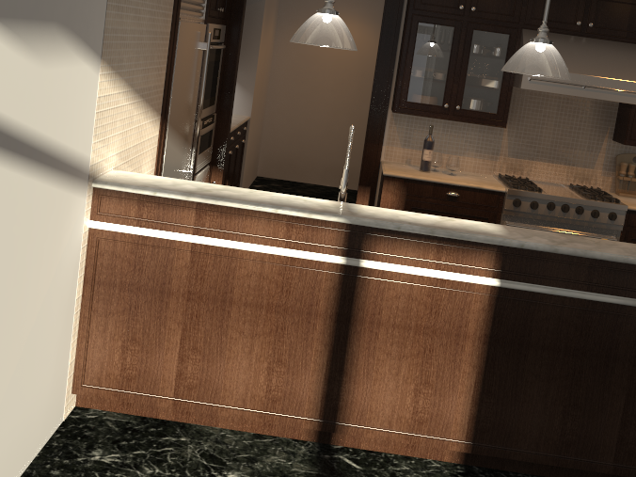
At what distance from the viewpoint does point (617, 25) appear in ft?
20.6

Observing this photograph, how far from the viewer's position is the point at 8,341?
2995 mm

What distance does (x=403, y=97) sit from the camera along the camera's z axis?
6.48 meters

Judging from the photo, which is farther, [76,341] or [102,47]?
[76,341]

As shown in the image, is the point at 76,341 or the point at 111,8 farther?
the point at 76,341

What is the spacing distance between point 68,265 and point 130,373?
638 mm

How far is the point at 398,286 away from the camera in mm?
3725

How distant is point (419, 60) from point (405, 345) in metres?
3.25

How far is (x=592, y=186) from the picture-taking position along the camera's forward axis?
6815 millimetres

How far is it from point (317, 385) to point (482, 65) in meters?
3.50

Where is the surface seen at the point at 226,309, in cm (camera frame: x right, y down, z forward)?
(-41, 31, 379)

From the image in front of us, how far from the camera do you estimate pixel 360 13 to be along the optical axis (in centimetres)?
1004

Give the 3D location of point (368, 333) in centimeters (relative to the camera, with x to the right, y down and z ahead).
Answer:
(22, 42, 378)

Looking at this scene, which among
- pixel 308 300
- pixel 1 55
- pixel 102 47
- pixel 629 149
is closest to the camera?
pixel 1 55

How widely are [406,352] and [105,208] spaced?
1485 mm

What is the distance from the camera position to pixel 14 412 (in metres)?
3.19

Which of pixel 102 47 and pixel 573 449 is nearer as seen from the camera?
pixel 102 47

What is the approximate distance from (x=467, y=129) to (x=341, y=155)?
3775mm

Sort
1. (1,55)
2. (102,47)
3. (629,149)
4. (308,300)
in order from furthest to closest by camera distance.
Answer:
(629,149)
(308,300)
(102,47)
(1,55)

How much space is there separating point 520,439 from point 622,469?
1.54ft

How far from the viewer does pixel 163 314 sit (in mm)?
3805

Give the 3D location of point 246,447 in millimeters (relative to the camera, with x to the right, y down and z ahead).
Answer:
(-321, 924, 3855)

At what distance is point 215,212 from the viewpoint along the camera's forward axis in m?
3.68
